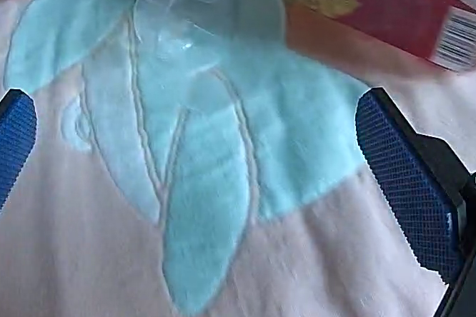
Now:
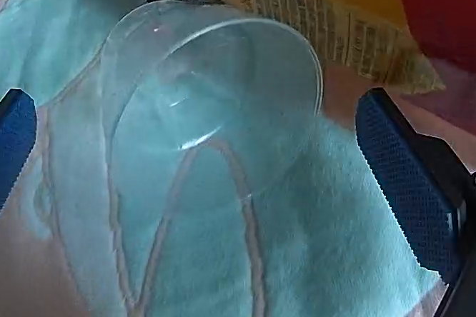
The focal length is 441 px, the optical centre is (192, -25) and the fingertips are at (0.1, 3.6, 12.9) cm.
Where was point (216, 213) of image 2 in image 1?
[217, 114]
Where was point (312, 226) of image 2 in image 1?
[286, 113]
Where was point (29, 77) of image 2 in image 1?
[63, 44]
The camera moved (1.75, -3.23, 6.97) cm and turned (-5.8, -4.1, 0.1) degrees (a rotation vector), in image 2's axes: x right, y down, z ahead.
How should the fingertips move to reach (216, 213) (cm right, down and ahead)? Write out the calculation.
Match in image 1: (217, 114)
Lens distortion: too large to triangulate
Estimated depth ≈ 12.4 cm
Right of the camera ≈ 0.8 cm
Down from the camera ≈ 7.5 cm
Offset = (right, down, depth) − fingertips = (0.8, 7.5, 12.4) − (0.1, 3.6, 12.9) = (0.7, 3.9, -0.5) cm
Between the fingers? no
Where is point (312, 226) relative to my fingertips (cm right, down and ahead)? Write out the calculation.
Match in image 1: (286, 113)
Lens distortion: too large to triangulate
Estimated depth ≈ 11.1 cm
Right of the camera ≈ 3.5 cm
Down from the camera ≈ 7.4 cm
Offset = (right, down, depth) − fingertips = (3.5, 7.4, 11.1) − (0.1, 3.6, 12.9) = (3.4, 3.8, -1.8) cm
Between the fingers? no
